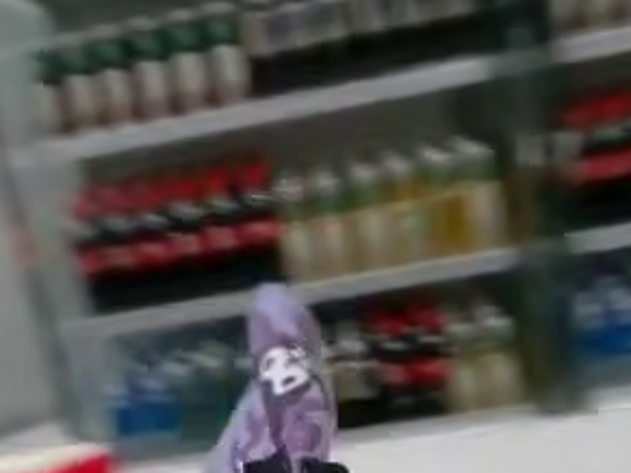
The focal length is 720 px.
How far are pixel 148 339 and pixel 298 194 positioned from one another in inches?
21.20

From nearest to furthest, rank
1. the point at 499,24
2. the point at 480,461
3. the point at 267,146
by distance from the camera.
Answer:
the point at 480,461, the point at 499,24, the point at 267,146

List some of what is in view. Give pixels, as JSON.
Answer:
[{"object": "lavender T-shirt", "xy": [278, 395]}]

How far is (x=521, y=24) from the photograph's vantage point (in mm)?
1255

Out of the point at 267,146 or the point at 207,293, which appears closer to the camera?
the point at 207,293

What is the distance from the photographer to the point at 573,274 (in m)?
1.361

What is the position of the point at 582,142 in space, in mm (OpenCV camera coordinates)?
(504, -175, 1430)

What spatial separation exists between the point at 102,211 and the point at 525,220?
0.816 metres

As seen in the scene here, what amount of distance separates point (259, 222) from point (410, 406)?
500mm

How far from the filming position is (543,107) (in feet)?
4.213

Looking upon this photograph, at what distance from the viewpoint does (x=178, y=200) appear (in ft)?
4.622

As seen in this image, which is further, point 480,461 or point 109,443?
point 109,443

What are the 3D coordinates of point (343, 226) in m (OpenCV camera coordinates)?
(0.052, -0.016, 1.425)

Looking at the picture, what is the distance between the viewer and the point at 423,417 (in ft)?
4.834

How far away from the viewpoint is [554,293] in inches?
53.81

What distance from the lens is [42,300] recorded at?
1340mm

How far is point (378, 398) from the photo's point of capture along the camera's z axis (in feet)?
4.912

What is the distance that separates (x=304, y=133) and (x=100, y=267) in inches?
22.57
